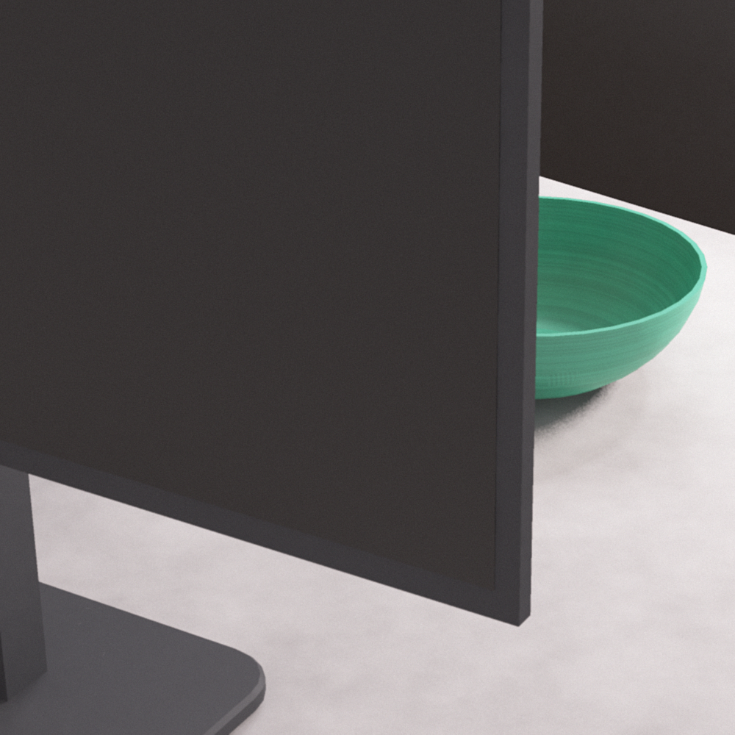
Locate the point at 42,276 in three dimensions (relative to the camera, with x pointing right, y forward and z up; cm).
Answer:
(-11.2, 76.3, 3.1)

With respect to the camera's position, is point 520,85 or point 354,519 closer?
point 520,85

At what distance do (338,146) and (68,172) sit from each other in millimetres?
111

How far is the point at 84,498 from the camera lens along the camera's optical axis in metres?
1.048

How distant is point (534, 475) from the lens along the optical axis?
1062mm

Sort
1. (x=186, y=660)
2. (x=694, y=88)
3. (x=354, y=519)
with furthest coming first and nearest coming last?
(x=694, y=88) > (x=186, y=660) > (x=354, y=519)

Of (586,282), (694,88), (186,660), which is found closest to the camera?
(186,660)

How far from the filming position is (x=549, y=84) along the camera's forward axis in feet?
5.456

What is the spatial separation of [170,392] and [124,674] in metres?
0.189

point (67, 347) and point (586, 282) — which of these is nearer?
point (67, 347)

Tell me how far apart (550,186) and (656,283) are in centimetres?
22.9

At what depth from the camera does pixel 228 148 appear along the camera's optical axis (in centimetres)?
69.7

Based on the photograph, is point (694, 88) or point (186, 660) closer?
point (186, 660)

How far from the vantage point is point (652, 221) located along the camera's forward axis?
1192 millimetres

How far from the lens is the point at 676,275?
1171 mm

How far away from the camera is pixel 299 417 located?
0.725m

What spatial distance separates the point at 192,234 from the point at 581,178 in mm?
984

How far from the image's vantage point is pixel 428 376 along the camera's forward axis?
0.690 metres

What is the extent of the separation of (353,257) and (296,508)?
0.330ft

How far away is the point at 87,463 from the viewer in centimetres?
78.8

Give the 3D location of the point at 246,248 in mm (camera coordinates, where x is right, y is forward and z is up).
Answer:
(-39, 709, 38)

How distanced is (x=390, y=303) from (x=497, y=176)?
0.203 feet

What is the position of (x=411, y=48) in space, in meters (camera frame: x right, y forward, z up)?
(0.013, 0.646, 0.093)
